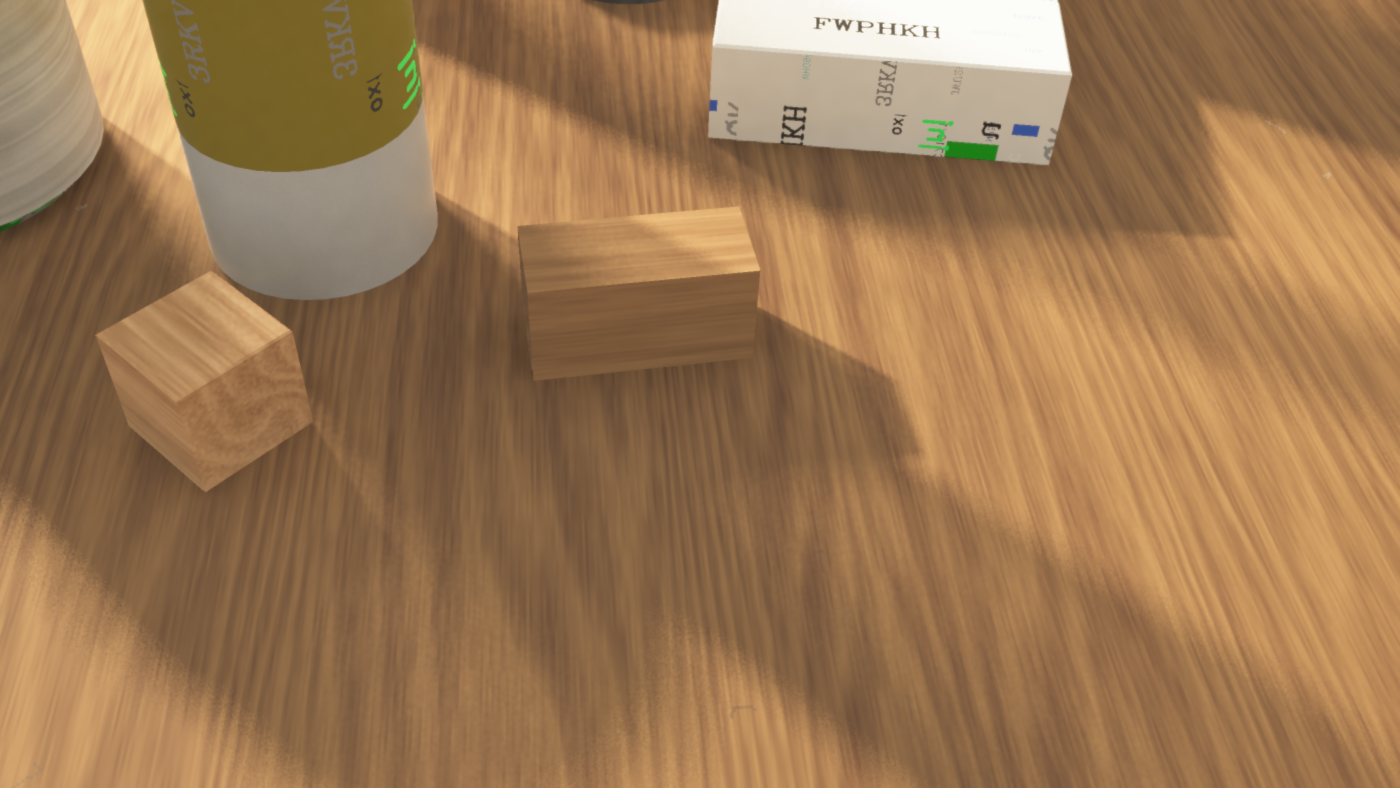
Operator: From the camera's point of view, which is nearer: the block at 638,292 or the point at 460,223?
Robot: The block at 638,292 is closer to the camera.
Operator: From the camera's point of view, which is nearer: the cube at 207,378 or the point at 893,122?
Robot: The cube at 207,378 is closer to the camera.
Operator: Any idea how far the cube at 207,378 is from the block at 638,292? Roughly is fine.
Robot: Somewhere around 97 millimetres.
